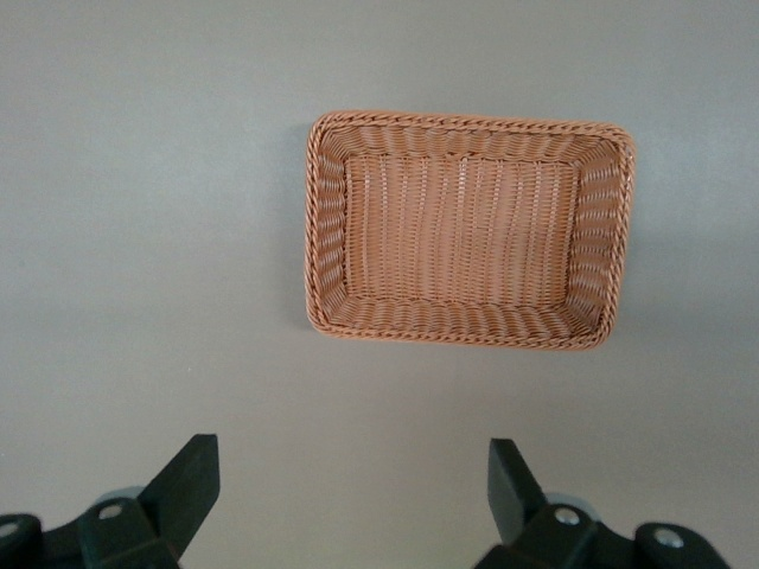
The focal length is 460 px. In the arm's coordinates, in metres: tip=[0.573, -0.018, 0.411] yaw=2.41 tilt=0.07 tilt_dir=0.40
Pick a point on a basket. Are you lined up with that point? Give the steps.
Basket: at (459, 230)
Going straight down, the gripper lands at: (385, 289)
Error right in the picture ≈ 0.091 m
Error up in the picture ≈ 0.071 m
Picture right, in the arm's axes = (cos(yaw), sin(yaw)) = (cos(2.41), sin(2.41)) = (-0.744, 0.668)
Picture up, in the arm's axes = (-sin(yaw), cos(yaw)) = (-0.668, -0.744)
Move = error right × picture right + error up × picture up = 0.091 × (-0.744, 0.668) + 0.071 × (-0.668, -0.744) = (-0.115, 0.008) m
New position = tip + move = (0.573, -0.018) + (-0.115, 0.008) = (0.458, -0.010) m
Length of the move = √((-0.115)² + 0.008²) = 0.115 m
Lined up (within 0.02 m)? 0.115 ≥ 0.02, so no
